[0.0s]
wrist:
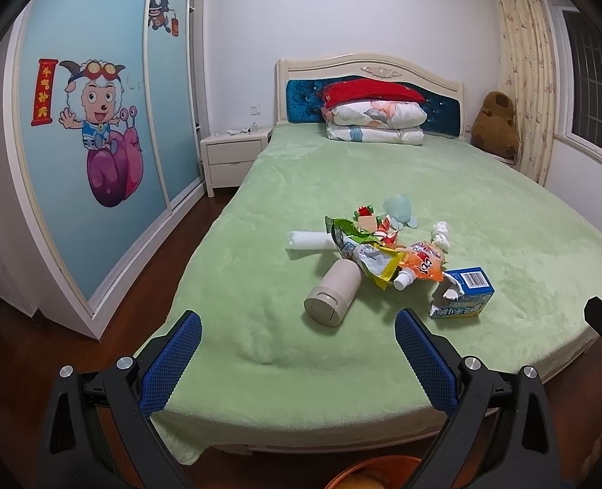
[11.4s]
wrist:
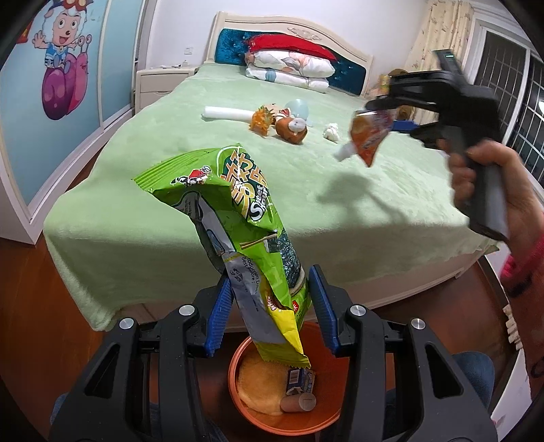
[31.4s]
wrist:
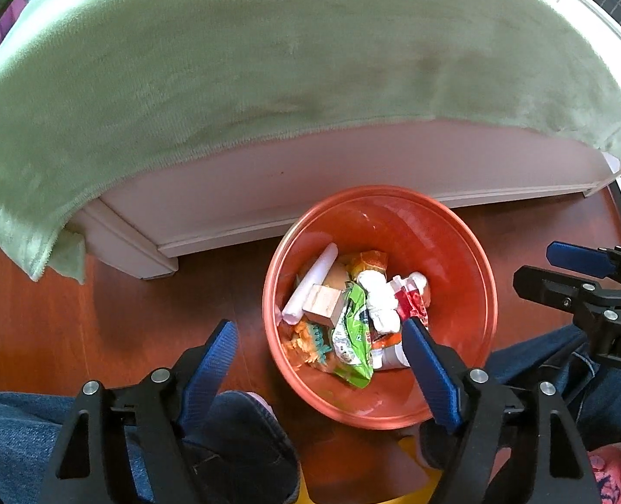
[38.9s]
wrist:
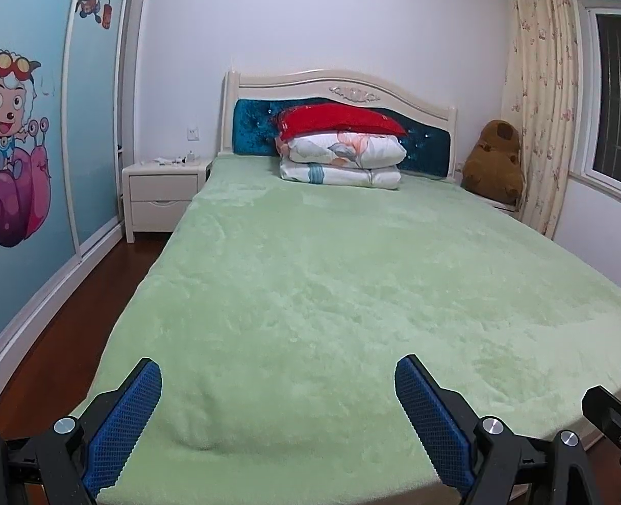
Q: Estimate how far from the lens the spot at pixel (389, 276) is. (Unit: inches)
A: 26.3
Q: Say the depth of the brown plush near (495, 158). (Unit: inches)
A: 82.5
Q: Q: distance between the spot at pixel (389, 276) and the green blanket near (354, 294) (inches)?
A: 5.2
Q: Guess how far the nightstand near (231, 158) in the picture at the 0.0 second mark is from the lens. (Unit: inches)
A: 69.0
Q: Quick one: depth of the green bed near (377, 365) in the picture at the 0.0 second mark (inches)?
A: 9.5
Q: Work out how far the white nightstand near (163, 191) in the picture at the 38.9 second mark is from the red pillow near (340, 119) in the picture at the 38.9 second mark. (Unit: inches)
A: 43.6
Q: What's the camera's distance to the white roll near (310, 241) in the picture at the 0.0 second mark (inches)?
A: 15.6
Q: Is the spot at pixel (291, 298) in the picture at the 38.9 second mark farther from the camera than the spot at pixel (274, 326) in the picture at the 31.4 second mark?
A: Yes
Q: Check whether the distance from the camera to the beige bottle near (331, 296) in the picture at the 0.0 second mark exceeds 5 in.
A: Yes
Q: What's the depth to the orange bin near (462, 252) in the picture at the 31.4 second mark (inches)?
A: 10.5
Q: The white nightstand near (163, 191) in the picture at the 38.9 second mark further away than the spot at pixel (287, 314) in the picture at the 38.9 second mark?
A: Yes
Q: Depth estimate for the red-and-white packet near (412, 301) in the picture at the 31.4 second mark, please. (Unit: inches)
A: 12.4
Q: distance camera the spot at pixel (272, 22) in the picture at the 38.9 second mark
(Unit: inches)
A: 69.3
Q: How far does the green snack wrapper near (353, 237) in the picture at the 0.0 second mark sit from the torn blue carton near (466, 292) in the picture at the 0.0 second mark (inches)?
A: 6.6
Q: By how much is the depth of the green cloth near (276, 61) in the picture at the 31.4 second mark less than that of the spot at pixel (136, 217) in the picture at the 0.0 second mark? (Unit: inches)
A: 37.7
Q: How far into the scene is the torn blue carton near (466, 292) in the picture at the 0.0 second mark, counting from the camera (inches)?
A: 9.5
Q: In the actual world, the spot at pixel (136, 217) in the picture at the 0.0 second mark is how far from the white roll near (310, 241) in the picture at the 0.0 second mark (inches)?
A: 45.0
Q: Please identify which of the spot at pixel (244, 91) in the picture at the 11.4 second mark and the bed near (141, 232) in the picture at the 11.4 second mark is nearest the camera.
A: bed near (141, 232) in the picture at the 11.4 second mark
